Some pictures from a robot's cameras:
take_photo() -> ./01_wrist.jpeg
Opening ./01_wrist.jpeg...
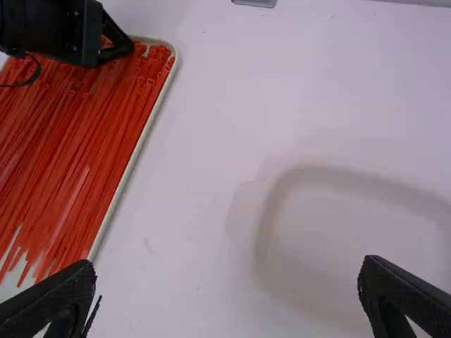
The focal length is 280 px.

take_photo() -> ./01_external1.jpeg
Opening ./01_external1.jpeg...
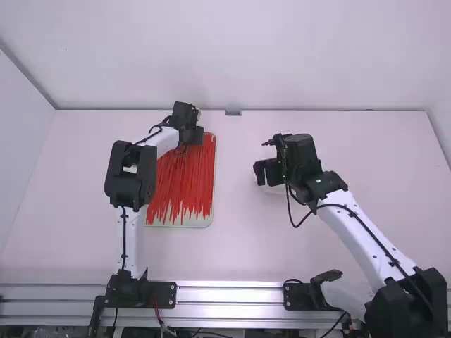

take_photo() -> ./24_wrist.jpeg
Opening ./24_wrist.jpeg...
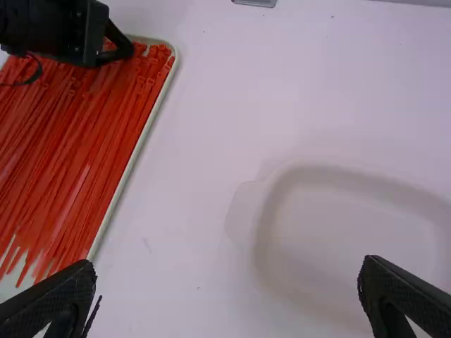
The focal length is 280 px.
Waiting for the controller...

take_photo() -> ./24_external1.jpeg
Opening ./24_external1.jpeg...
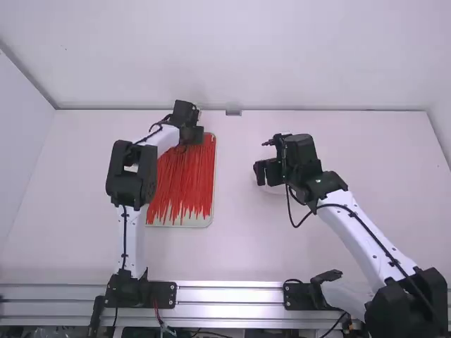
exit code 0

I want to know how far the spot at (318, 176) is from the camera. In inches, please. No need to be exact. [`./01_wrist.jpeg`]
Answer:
Around 11in.
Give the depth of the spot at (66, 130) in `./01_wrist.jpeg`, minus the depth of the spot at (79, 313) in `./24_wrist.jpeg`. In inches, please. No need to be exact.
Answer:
11in.
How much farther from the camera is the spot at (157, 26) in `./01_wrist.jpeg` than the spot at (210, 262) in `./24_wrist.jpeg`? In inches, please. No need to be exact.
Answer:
5in.
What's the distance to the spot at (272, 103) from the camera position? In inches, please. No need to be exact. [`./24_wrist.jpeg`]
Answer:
Around 13in.
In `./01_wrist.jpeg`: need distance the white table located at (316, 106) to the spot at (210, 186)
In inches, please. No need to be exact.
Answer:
Around 6in.
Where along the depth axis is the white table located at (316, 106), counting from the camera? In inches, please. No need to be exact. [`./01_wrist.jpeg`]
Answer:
Around 13in.
